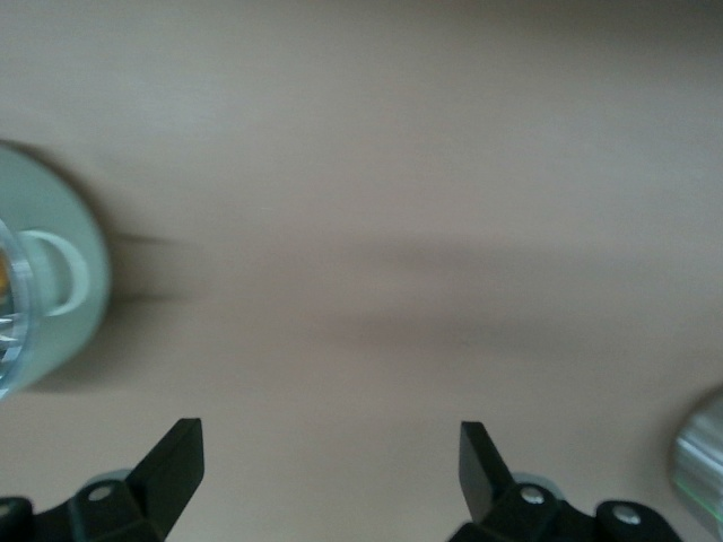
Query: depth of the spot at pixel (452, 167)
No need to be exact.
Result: 47 centimetres from the camera.
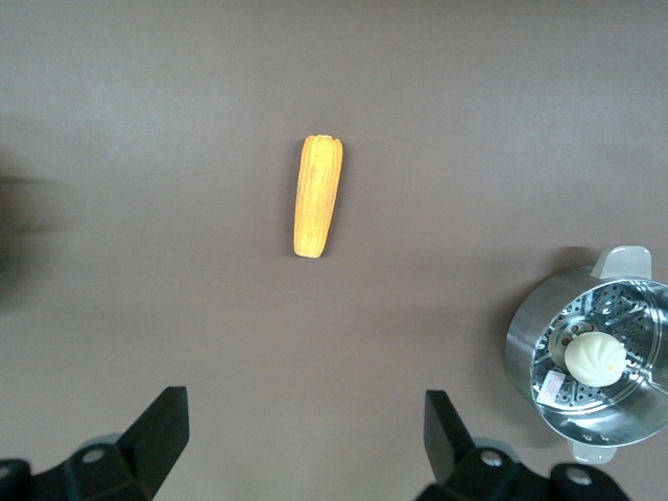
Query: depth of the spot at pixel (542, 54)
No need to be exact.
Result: 52 centimetres from the camera.
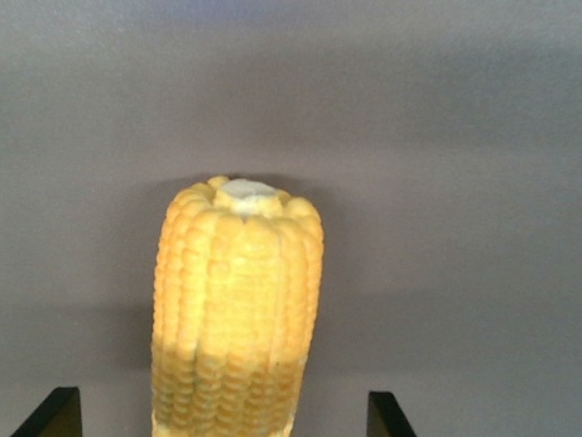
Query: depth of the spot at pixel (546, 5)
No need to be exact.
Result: 15 centimetres from the camera.
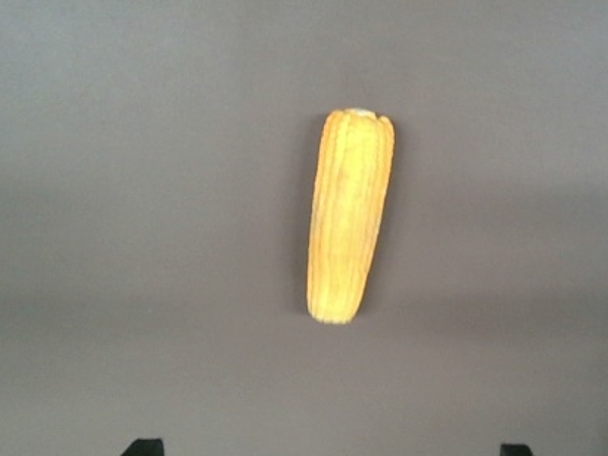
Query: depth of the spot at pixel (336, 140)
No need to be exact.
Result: 39 centimetres from the camera.
